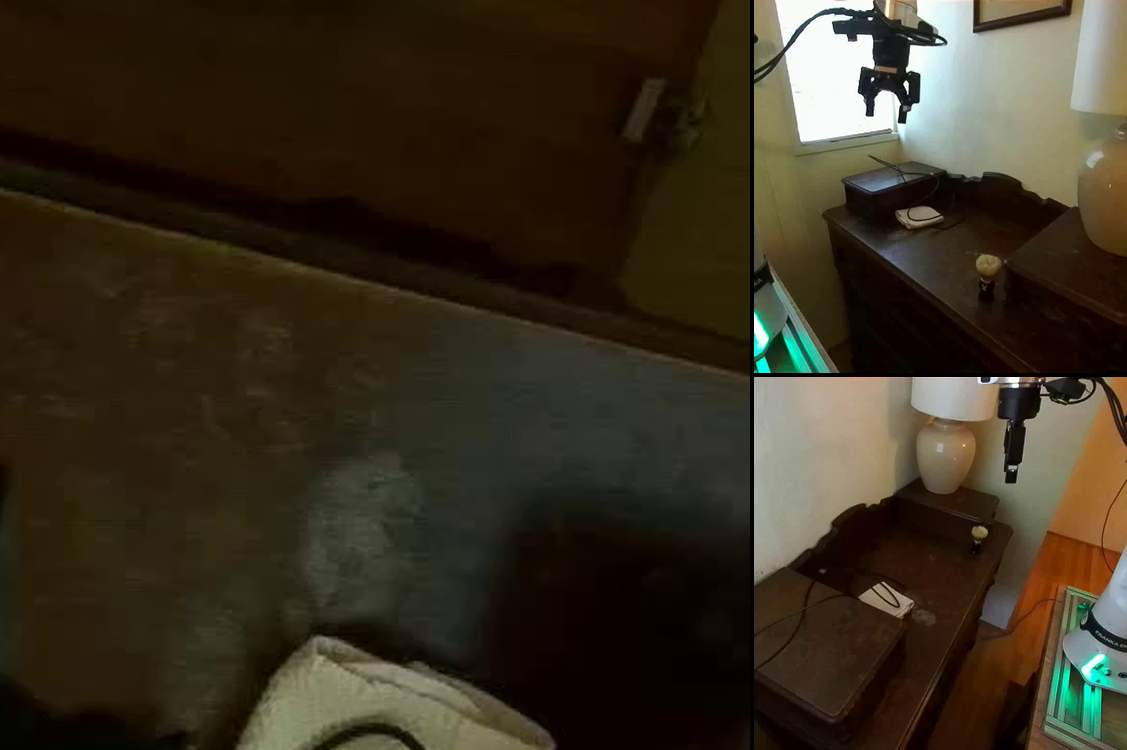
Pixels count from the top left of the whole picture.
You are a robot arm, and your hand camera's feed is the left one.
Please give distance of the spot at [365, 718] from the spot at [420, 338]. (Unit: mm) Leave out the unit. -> 161
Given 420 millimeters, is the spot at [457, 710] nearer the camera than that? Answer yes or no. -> no
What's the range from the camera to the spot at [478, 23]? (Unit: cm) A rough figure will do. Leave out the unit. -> 152
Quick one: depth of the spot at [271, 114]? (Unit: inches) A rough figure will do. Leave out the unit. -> 58
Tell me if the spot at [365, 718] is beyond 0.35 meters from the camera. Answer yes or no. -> yes
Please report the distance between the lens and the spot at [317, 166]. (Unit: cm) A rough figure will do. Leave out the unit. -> 151
